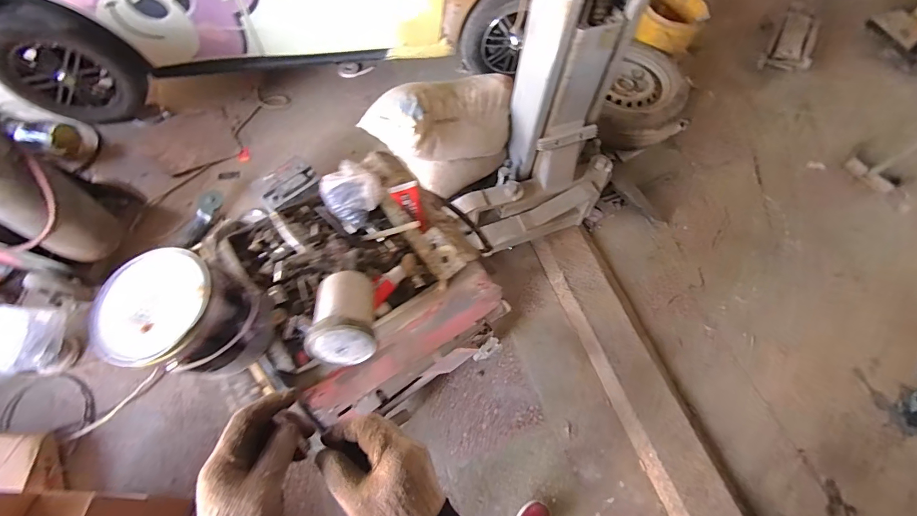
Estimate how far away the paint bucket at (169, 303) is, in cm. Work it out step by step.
Opposite edges: (88, 315), (274, 328)
Actual size: about 27.6 cm
Size in pixels = sqrt((274 - 88)^2 + (328 - 315)^2) = 186 px
Focal length: about 410 px
Distance = focal length * actual size / size in pixels = 410 * 27.6 / 186 = 60.8 cm
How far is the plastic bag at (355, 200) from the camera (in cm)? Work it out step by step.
Opposite edges: (321, 178), (367, 225)
Actual size: about 12.6 cm
Size in pixels = sqrt((367 - 321)^2 + (225 - 178)^2) = 66 px
Distance = focal length * actual size / size in pixels = 410 * 12.6 / 66 = 78.3 cm
